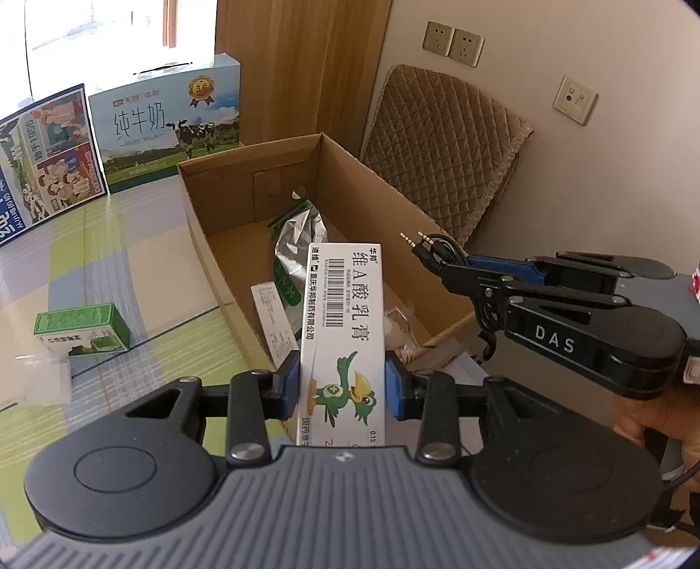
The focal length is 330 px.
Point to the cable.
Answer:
[433,250]

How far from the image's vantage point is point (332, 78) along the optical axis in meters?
0.752

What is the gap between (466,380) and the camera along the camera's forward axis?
0.347 metres

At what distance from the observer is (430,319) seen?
374mm

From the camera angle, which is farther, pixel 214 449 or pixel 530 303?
pixel 214 449

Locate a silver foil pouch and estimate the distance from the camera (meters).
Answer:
(300,245), 0.399 meters

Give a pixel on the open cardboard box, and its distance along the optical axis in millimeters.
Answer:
(350, 175), 410 millimeters

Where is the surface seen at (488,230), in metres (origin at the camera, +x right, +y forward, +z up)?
(0.378, 0.793, 0.125)

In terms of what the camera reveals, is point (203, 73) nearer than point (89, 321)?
No

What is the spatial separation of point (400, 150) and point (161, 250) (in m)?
0.646

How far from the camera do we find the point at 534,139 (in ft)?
1.937

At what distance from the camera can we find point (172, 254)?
410 millimetres

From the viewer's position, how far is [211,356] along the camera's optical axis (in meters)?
0.324

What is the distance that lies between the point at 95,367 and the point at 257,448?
0.349 meters

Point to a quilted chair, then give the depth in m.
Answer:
(442, 149), 0.719 m

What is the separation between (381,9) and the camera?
25.99 inches

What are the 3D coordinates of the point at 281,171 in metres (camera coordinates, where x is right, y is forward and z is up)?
(-0.086, 0.433, 0.148)

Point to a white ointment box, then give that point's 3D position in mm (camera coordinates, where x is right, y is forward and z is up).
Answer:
(346, 324), at (1, 147, -21)

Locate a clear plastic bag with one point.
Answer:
(40, 381)

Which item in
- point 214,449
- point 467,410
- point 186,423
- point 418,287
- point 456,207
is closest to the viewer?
point 186,423

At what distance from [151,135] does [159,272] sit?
0.259m

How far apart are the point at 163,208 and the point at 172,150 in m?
0.117

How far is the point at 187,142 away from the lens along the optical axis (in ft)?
1.636
